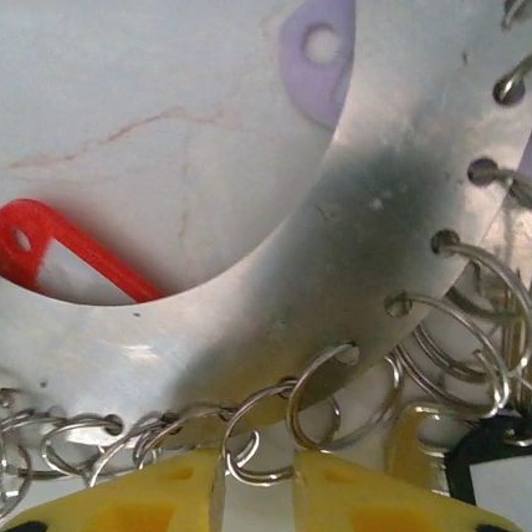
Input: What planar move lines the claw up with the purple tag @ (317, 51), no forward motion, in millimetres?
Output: right by 9 mm; up by 73 mm
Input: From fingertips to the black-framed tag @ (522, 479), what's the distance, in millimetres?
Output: 48 mm
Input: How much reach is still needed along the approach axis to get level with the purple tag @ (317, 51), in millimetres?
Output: 20 mm
